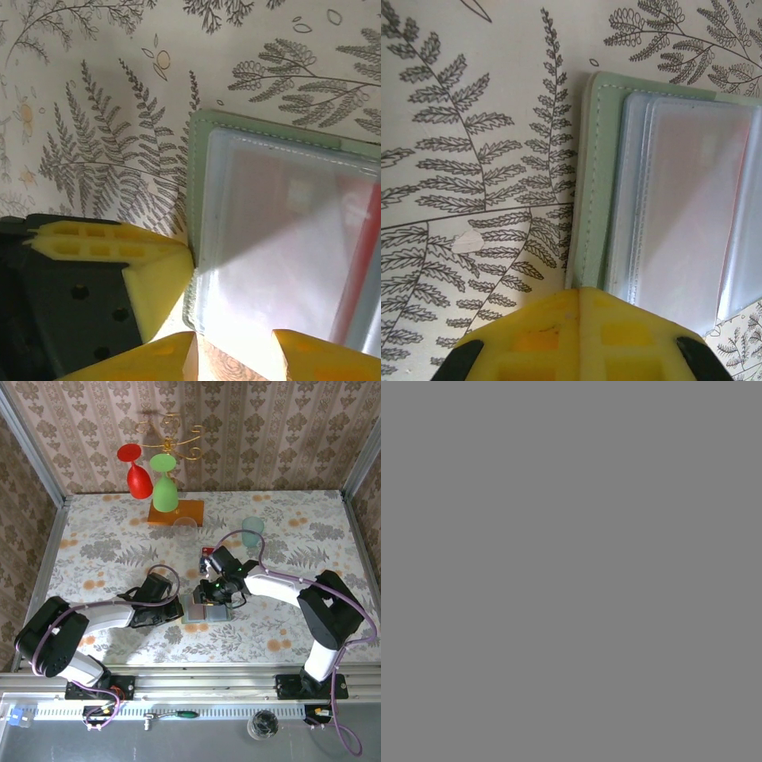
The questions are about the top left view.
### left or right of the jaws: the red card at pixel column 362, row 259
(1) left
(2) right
2

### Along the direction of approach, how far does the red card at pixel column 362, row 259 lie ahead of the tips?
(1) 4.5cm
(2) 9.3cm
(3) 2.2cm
3

